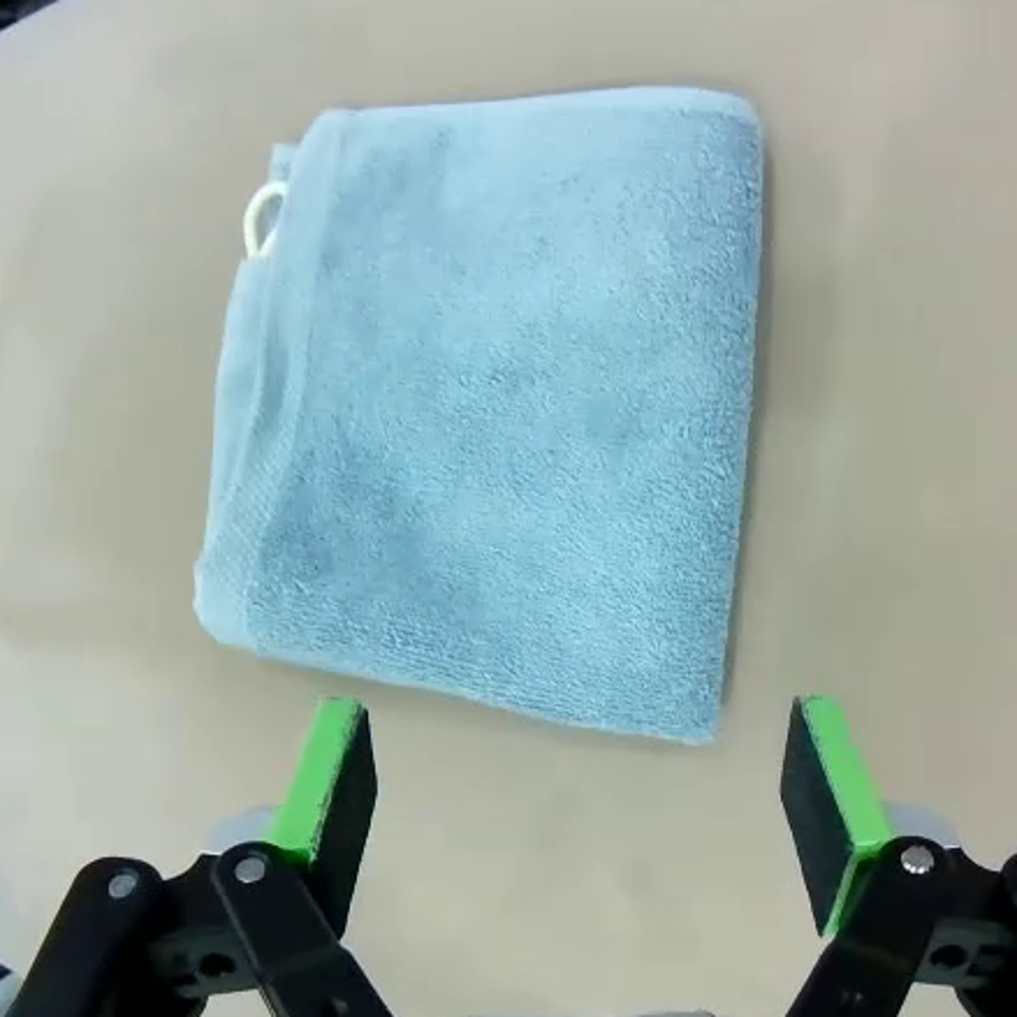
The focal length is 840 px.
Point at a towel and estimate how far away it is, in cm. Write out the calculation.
Location: (499, 406)
Edges: (453, 695), (518, 101)
Size in pixels = sqrt((518 - 453)^2 + (695 - 101)^2) = 598 px
True size ≈ 20.2 cm
Distance from the camera = focal length * true size / size in pixels = 840 * 20.2 / 598 = 28.4 cm
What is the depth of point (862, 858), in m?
0.098
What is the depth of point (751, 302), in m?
0.240
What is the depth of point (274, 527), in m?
0.301
